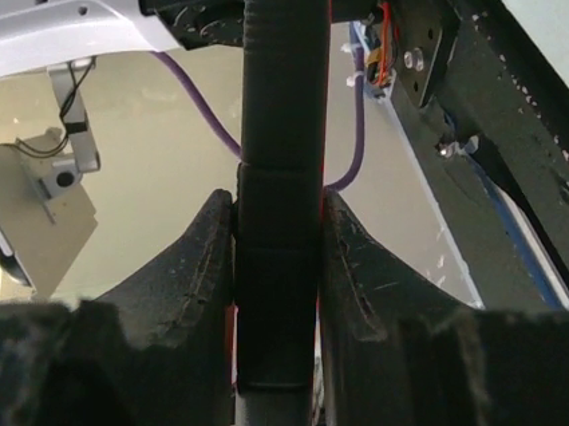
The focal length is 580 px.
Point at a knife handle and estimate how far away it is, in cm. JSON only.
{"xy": [285, 74], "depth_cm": 11.1}
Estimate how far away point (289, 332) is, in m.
0.111
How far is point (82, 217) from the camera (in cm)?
95.2
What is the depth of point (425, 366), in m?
0.044
